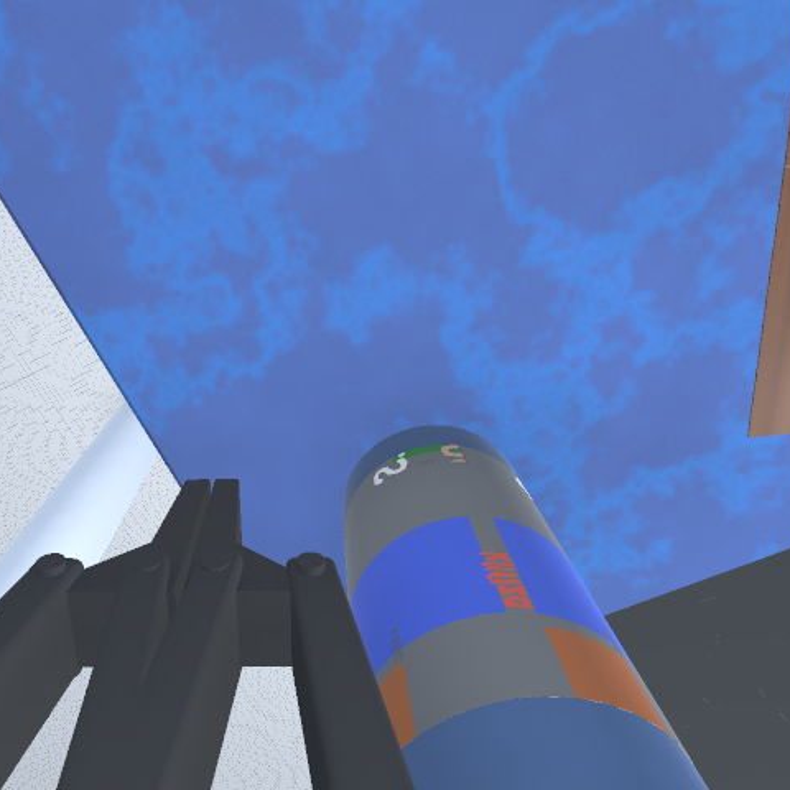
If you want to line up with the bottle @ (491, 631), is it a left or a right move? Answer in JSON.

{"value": "right"}

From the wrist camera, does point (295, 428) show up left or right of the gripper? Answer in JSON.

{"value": "right"}

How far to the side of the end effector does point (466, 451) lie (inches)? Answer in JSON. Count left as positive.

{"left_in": -2.6}

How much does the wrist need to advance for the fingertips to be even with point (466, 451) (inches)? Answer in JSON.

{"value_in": 1.9}

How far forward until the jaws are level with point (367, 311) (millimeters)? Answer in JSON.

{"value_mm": 67}

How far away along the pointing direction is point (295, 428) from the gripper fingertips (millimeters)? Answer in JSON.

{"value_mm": 67}

